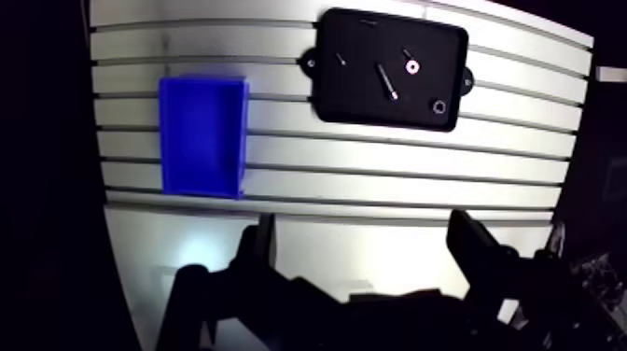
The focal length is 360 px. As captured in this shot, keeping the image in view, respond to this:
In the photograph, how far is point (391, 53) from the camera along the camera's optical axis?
17.45 inches

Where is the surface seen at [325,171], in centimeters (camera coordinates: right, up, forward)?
(3.6, 1.1, 51.5)

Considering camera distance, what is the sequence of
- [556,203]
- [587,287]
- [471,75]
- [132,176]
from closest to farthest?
1. [471,75]
2. [132,176]
3. [556,203]
4. [587,287]

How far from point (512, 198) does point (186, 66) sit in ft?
1.82

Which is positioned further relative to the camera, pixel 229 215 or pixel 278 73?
pixel 229 215

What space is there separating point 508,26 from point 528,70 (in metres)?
0.08

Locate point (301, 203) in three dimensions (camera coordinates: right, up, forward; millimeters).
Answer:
(3, -35, 533)

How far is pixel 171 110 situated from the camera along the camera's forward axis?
42.1 centimetres

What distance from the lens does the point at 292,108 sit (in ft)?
1.56

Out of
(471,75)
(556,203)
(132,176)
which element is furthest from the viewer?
(556,203)

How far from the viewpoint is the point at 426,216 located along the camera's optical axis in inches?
21.48

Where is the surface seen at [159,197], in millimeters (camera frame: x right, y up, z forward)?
(-218, -28, 526)

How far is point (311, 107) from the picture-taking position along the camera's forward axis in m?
0.48

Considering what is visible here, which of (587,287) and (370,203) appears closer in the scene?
(370,203)

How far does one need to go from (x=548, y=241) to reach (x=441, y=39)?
43.7 centimetres

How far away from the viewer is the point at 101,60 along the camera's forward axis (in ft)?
1.46

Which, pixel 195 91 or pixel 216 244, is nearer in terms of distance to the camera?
pixel 195 91

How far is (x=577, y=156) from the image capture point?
1.923 ft

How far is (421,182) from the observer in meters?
0.52

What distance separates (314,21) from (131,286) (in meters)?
0.54

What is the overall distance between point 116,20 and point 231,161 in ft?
0.88

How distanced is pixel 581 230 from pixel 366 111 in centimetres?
201.2

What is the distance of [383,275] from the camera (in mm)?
576
